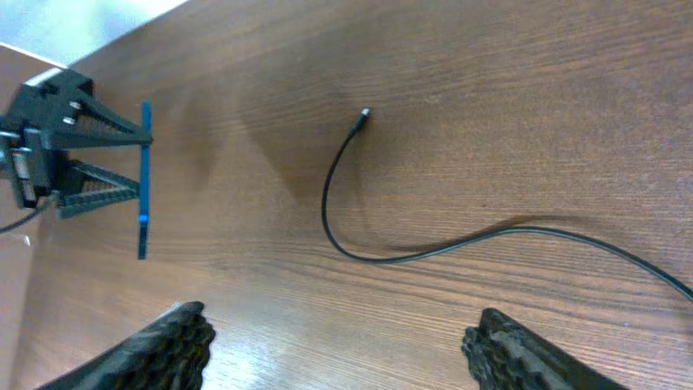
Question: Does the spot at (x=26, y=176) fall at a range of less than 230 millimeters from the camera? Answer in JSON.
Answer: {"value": false}

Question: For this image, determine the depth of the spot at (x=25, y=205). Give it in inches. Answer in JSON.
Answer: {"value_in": 12.8}

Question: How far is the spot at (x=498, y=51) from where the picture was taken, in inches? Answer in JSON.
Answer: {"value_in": 11.3}

